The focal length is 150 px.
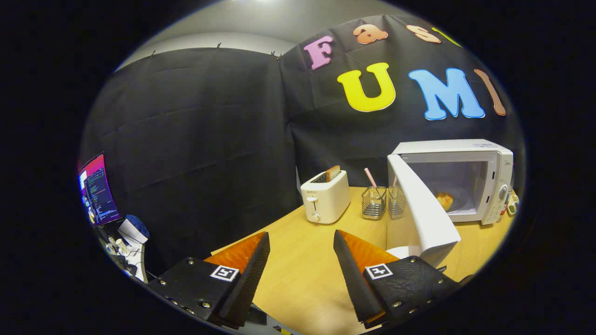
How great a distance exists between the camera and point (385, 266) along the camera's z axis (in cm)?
6.4

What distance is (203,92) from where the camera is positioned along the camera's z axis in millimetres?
571

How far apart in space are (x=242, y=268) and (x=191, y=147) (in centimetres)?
74.6

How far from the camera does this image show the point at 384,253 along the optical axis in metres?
0.086

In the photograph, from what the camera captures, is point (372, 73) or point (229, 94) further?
point (229, 94)

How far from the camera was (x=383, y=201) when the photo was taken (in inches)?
17.96

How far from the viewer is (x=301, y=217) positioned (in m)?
0.572

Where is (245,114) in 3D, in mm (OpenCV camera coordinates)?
(-318, -380, 752)

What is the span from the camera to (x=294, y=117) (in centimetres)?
94.7

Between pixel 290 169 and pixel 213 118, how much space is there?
1.899 feet

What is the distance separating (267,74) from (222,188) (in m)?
0.877

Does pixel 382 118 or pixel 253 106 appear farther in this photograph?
pixel 253 106

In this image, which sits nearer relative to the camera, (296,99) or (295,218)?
(295,218)

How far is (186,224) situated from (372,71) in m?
1.298

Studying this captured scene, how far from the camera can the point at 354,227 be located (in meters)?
0.434

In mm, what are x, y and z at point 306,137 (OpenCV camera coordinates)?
(23, -253, 925)

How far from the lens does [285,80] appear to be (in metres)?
0.905
